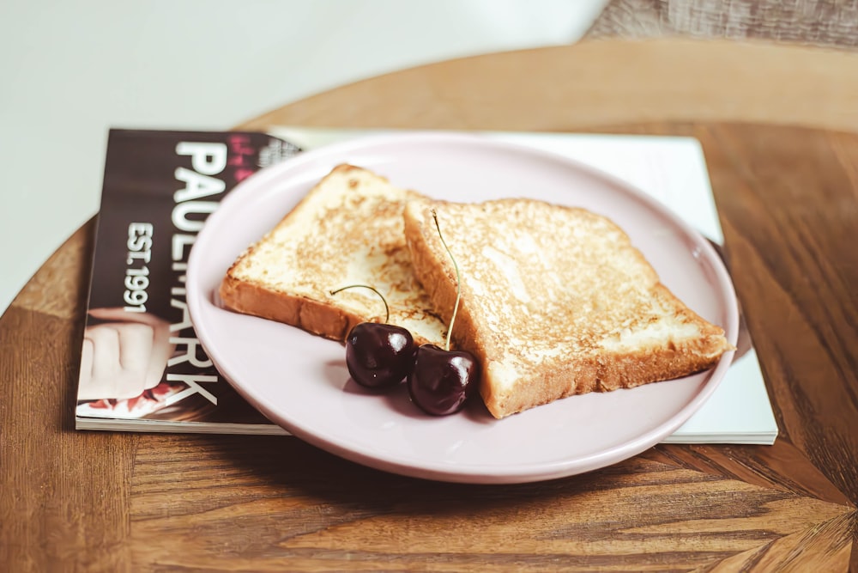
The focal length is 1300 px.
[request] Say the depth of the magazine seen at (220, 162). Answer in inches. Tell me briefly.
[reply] It's about 23.5 inches away.
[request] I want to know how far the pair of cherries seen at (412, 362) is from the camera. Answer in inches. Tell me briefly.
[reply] Roughly 19.2 inches from the viewpoint.
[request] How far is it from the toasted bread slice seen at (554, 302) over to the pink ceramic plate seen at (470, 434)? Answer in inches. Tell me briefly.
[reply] Best guess: 3.2 inches.
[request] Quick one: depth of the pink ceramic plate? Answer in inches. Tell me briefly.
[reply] About 18.8 inches from the camera.
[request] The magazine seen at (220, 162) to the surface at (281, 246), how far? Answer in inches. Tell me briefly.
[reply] Approximately 2.8 inches.
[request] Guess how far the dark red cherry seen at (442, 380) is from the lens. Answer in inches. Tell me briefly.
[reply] It's about 18.5 inches away.
